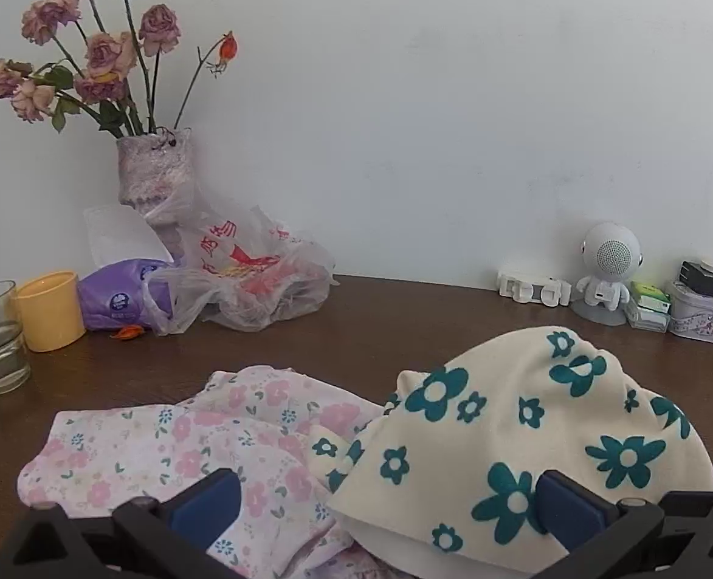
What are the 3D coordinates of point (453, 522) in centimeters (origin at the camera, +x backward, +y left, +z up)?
(-14.1, -3.4, -8.2)

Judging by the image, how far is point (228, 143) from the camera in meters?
0.672

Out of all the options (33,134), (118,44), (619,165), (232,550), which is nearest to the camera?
(232,550)

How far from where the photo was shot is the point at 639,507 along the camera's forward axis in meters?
0.076

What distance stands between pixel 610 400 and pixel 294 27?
2.100 ft

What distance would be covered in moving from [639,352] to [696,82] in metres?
0.405

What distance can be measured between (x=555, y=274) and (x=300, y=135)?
0.423 metres

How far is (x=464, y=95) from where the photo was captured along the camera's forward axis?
56.7cm

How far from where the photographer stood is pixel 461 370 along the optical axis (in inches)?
6.79

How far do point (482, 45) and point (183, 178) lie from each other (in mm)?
462

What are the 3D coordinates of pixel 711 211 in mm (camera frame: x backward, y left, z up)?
(-509, -512, 142)

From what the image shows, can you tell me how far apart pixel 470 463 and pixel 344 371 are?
28.6 cm

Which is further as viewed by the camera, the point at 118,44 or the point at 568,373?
the point at 118,44

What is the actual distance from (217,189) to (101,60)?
29.4cm

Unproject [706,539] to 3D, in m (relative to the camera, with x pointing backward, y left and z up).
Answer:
(-0.056, -0.067, -0.044)

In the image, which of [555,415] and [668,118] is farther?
[668,118]

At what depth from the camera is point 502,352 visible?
0.556ft

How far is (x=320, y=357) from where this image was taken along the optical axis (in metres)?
0.450

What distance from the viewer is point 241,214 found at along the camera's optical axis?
64.1 centimetres

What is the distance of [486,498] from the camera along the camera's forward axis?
0.136 meters

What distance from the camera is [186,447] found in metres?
0.234

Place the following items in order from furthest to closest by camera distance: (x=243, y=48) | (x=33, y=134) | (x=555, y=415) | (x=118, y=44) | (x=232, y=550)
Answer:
(x=33, y=134) → (x=243, y=48) → (x=118, y=44) → (x=232, y=550) → (x=555, y=415)
